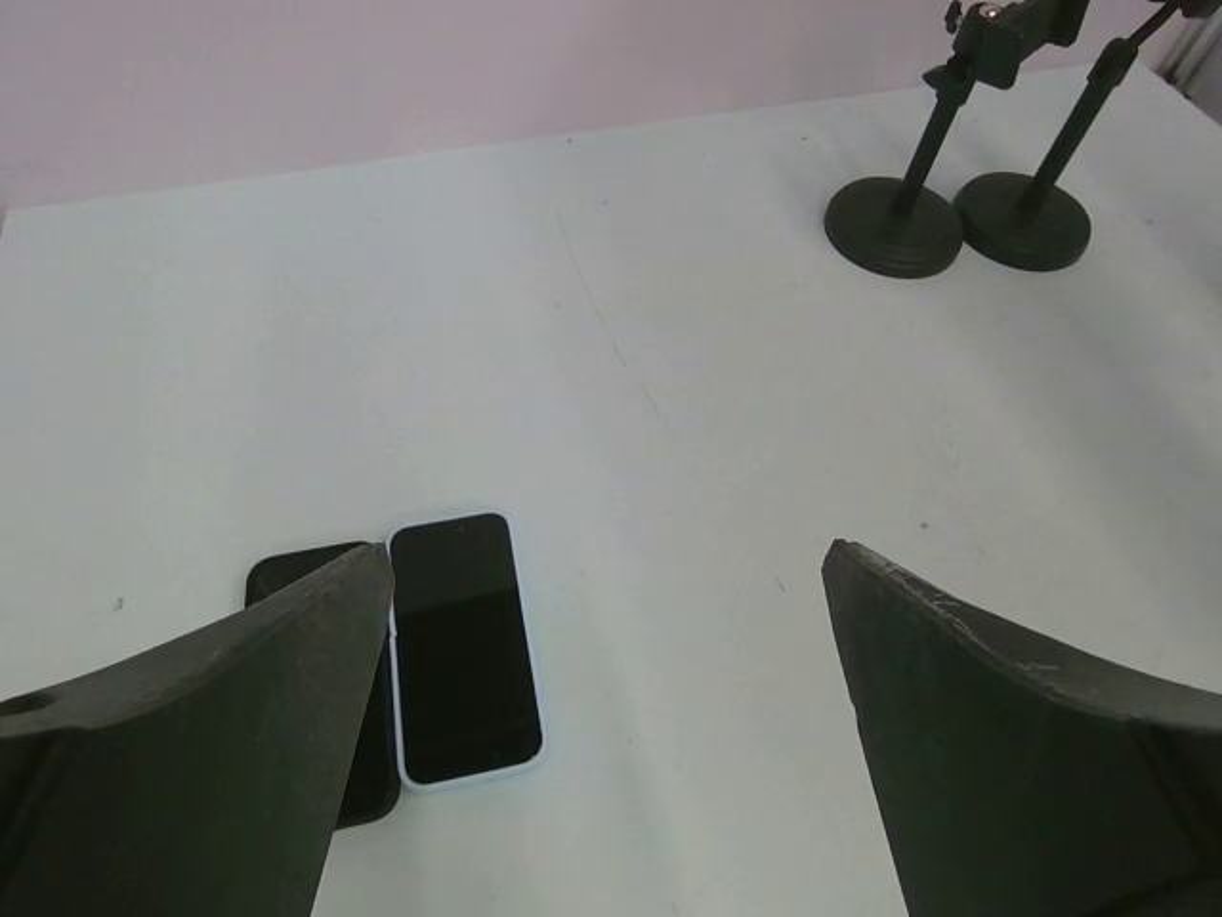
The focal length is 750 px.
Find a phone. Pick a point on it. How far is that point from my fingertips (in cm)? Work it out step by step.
Where the fingertips would meet: at (608, 553), depth ≈ 14.9 cm
Phone: at (468, 725), depth ≈ 38.1 cm
Ahead = object depth - fingertip depth = 38.1 - 14.9 = 23.2 cm
Right of the fingertips ≈ -7.4 cm
Down from the fingertips ≈ 11.5 cm
Straight-line distance = √(ahead² + right² + down²) = √(23.2² + (-7.4)² + 11.5²) = 26.9 cm
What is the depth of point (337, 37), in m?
0.558
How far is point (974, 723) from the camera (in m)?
0.087
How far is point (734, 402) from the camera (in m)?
0.515
